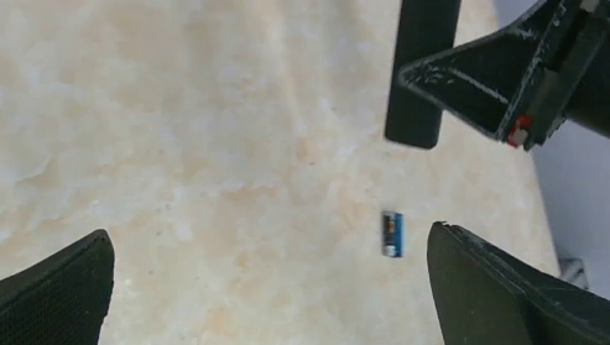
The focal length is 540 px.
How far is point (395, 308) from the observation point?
51.6 cm

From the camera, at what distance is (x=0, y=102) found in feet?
0.98

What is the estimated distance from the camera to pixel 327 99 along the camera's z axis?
48.9 cm

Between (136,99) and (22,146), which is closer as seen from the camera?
(22,146)

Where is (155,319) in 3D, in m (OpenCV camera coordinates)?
(-0.099, 0.097, 0.348)

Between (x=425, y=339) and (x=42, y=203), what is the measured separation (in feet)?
1.28

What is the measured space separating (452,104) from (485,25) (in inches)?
17.32

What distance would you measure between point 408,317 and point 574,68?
1.043ft

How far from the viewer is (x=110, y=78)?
348 millimetres

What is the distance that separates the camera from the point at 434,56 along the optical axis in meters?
0.33

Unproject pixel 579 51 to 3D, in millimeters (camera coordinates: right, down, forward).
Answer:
(139, -62, 277)

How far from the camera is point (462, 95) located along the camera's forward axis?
33.2cm

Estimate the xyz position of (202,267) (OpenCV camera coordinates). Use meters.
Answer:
(-0.074, 0.068, 0.378)

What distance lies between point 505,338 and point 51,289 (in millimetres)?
88

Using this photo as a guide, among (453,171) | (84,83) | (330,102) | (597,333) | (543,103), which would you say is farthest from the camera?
(453,171)

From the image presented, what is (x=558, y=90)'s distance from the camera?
0.29 m

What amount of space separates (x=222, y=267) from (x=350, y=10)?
0.946 feet

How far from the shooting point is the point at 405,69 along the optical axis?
13.20 inches

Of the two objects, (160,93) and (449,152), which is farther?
(449,152)

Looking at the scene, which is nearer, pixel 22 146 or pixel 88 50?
pixel 22 146

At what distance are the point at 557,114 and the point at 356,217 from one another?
23.3 centimetres

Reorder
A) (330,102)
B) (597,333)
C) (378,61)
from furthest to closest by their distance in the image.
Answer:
(378,61)
(330,102)
(597,333)

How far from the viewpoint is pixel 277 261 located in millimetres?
425
